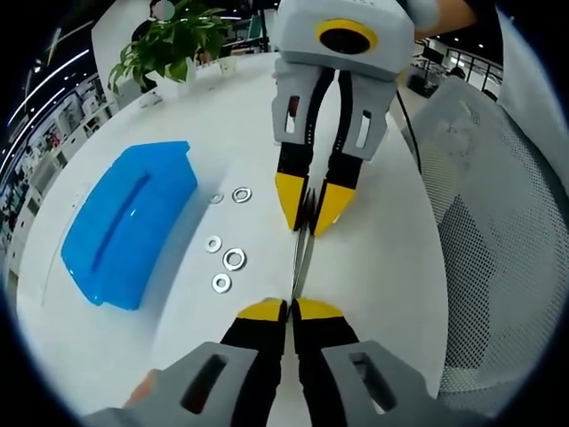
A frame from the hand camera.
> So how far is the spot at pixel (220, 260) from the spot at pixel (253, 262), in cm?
roughly 2.7 cm
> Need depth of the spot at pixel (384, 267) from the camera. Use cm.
roughly 13.3 cm
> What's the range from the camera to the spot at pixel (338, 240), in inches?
roughly 5.9 in
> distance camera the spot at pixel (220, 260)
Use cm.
roughly 14.0 cm
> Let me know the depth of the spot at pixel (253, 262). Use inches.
roughly 5.5 in
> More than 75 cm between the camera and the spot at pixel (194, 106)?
no
